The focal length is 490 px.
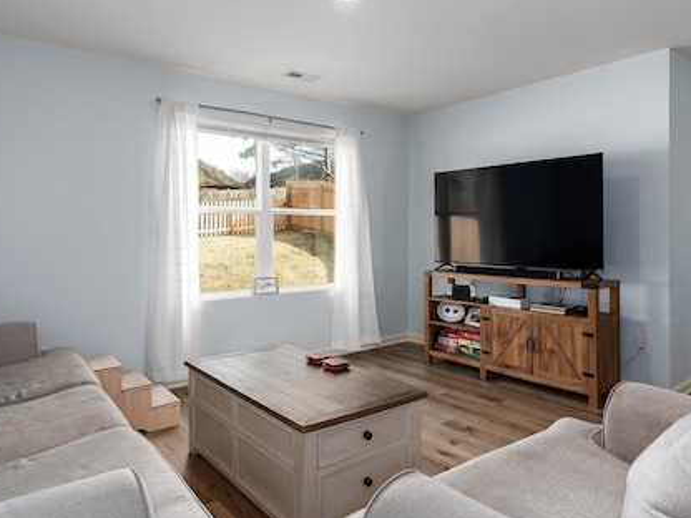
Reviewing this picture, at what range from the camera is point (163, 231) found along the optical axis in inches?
142

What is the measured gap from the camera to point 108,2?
2604 millimetres

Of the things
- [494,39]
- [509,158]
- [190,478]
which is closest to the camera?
[190,478]

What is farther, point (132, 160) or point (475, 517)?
point (132, 160)

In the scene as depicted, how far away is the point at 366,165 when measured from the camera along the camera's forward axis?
497 centimetres

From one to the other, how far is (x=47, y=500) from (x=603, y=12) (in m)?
3.42

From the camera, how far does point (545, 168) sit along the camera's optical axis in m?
3.77

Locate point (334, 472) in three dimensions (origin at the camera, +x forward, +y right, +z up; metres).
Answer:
(1.88, -0.05, -0.81)

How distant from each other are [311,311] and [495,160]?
2.18m

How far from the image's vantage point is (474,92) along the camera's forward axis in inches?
175

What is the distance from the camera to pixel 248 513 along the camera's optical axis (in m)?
2.06

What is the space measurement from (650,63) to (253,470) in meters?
3.71

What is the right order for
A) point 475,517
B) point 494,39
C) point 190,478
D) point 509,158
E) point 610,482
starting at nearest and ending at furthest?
point 475,517, point 610,482, point 190,478, point 494,39, point 509,158

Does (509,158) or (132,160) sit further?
(509,158)

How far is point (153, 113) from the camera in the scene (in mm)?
3612

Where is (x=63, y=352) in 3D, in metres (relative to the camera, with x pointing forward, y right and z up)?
(2.80, -1.65, -0.55)

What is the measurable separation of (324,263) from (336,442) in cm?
298

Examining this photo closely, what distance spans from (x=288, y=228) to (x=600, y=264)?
2.53 meters

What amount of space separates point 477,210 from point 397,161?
1.33m

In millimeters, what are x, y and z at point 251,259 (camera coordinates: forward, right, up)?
(4282, -833, -6)

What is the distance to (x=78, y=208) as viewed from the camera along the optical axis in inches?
130

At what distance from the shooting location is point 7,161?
3.03 metres

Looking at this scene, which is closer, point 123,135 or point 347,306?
point 123,135
